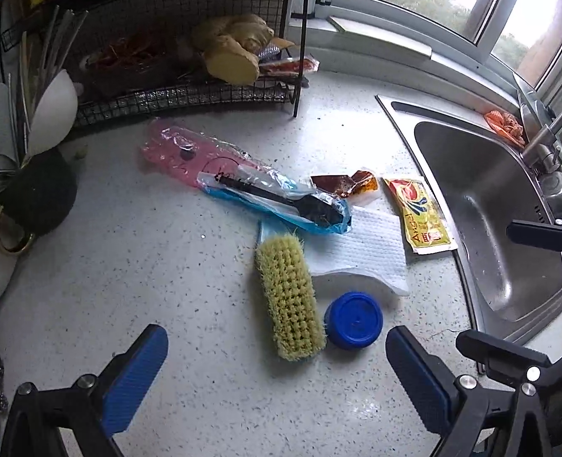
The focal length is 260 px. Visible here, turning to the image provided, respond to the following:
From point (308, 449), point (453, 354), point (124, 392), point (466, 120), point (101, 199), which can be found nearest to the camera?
point (124, 392)

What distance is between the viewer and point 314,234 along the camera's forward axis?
8.52 inches

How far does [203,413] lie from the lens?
14.1cm

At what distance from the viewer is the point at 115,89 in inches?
8.67

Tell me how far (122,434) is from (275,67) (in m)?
0.379

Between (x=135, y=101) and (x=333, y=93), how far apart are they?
26.5cm

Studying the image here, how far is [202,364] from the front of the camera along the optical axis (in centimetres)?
15.9

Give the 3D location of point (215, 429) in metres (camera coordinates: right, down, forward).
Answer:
(-0.046, 0.139, 0.136)

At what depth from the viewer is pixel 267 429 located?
14.1 cm

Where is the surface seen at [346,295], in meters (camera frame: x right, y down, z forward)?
(0.049, 0.049, 0.181)

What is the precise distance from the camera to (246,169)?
0.219 metres

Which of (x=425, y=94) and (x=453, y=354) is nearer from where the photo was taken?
(x=453, y=354)

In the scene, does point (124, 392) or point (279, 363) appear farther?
point (279, 363)

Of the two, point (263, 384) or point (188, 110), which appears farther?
point (188, 110)

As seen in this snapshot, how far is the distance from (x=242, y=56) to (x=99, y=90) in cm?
17.8

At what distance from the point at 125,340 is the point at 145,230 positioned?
95mm

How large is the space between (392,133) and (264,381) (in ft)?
1.070

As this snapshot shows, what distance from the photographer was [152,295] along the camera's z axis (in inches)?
6.99

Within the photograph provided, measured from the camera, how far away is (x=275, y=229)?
0.693 ft

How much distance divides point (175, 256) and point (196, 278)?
1.05 inches

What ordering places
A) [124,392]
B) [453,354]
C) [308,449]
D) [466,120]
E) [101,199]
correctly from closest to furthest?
[124,392], [308,449], [453,354], [101,199], [466,120]

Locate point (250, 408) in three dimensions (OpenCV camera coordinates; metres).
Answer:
(-0.021, 0.125, 0.147)

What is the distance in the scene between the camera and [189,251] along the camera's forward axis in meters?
0.199
